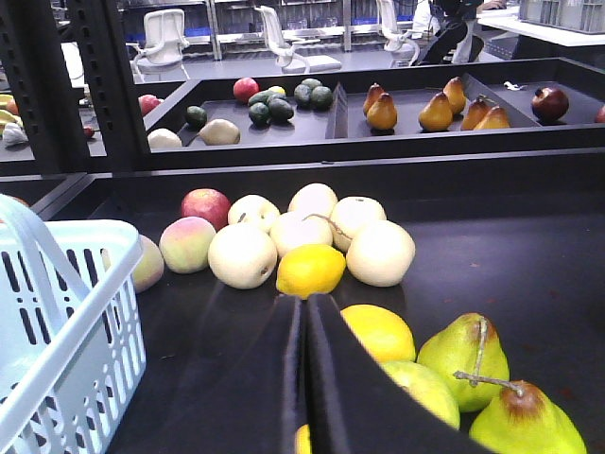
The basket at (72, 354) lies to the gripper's left.
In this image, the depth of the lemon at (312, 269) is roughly 543 mm.
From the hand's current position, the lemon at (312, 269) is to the right.
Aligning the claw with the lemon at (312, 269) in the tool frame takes 19 mm right and 185 mm down.
